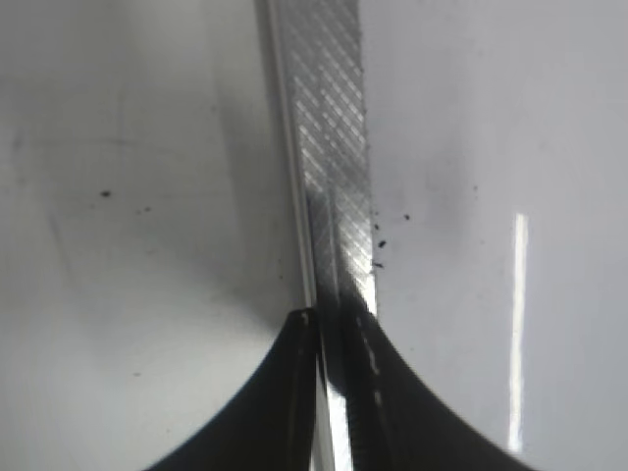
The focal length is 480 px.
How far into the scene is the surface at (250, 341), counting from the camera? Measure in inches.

4.5 in.

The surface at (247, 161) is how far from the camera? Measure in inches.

4.0 in.

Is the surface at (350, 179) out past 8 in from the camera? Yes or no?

No.

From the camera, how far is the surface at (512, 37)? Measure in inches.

4.2 in.

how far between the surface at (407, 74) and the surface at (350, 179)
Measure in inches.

1.0 in.

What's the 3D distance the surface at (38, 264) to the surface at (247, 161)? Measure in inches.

1.8 in.

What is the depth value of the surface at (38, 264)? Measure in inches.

3.9 in.

